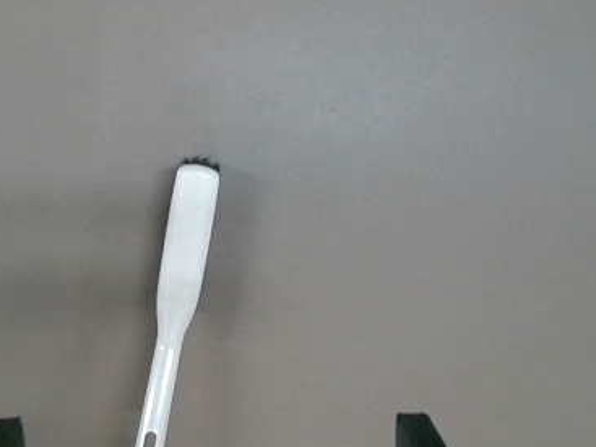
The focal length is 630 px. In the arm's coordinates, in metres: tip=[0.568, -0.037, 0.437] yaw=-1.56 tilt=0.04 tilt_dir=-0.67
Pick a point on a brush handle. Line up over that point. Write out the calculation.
Brush handle: pixel (168, 355)
Spot straight below the gripper: (224, 220)
Gap right in the picture ≈ -0.051 m
Gap up in the picture ≈ -0.111 m
Picture right, in the arm's axes = (cos(yaw), sin(yaw)) = (cos(-1.56), sin(-1.56)) = (0.011, -1.000)
Picture up, in the arm's axes = (-sin(yaw), cos(yaw)) = (1.000, 0.011)
Move = gap right × picture right + gap up × picture up = -0.051 × (0.011, -1.000) + (-0.111) × (1.000, 0.011) = (-0.112, 0.050) m
New position = tip + move = (0.568, -0.037) + (-0.112, 0.050) = (0.456, 0.013) m
Length of the move = √((-0.112)² + 0.050²) = 0.123 m
Already lined up (within 0.02 m)? 0.123 ≥ 0.02, so no
